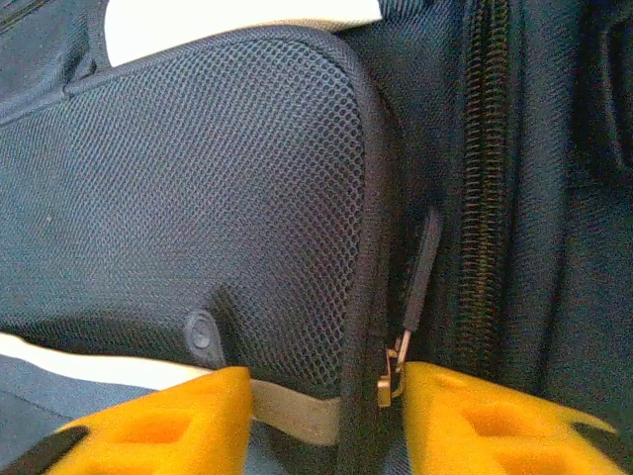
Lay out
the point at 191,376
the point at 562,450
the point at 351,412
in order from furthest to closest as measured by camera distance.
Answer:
the point at 191,376 → the point at 351,412 → the point at 562,450

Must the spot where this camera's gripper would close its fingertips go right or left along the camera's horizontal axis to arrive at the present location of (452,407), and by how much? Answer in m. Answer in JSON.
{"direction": "right", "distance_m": 0.022}

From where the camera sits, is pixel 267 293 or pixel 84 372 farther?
pixel 84 372

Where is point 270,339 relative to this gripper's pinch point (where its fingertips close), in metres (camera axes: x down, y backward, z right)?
(-0.010, -0.005, -0.014)

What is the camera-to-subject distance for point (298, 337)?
9.2cm

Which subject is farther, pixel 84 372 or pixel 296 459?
pixel 84 372

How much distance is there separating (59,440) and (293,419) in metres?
0.045

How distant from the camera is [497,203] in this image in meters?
0.087

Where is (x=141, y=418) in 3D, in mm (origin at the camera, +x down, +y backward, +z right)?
(31, -69, -31)

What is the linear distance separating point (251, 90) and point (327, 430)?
0.082 m

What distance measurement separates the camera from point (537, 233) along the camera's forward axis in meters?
0.085

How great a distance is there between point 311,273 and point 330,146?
0.030 meters

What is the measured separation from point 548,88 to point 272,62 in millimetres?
63

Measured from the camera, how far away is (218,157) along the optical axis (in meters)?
0.104

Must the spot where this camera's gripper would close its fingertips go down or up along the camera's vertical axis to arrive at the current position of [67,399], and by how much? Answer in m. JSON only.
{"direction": "down", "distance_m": 0.023}

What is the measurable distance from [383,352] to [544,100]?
65 millimetres

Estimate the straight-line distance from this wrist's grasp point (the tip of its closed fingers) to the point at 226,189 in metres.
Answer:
0.056

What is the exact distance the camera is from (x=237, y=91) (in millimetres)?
100

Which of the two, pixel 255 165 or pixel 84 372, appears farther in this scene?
pixel 84 372

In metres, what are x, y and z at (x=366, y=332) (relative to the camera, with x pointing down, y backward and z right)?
(0.020, -0.085, 0.011)

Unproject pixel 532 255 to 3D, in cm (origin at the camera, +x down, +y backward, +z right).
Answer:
(0.3, -8.5, 4.8)

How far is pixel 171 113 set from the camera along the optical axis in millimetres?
110

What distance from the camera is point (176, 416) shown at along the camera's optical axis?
2.77 inches

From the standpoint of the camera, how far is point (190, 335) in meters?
0.109

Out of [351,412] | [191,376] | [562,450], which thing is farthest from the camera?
[191,376]

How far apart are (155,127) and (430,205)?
80 millimetres

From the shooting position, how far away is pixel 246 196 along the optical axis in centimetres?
10.1
